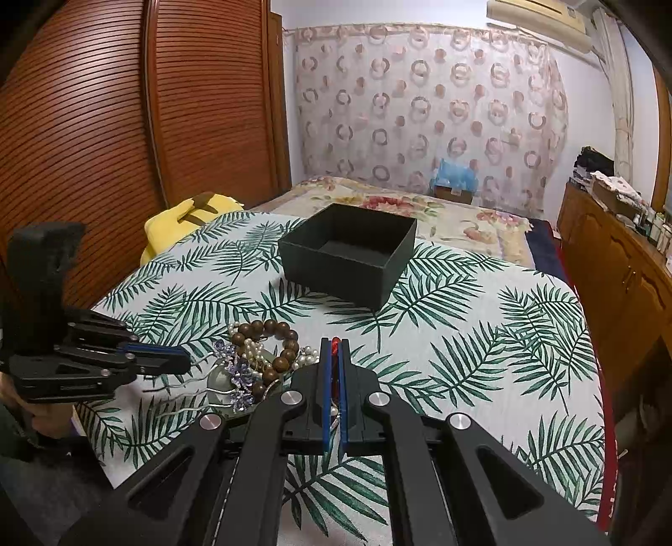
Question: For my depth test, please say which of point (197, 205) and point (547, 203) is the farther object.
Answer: Point (547, 203)

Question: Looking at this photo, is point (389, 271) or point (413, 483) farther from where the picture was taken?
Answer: Point (389, 271)

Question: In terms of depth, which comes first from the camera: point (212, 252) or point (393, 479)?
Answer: Point (393, 479)

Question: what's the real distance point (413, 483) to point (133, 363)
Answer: ~180 mm

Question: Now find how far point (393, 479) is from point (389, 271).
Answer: ~215 mm

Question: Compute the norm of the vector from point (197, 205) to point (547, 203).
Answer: ~2339 mm

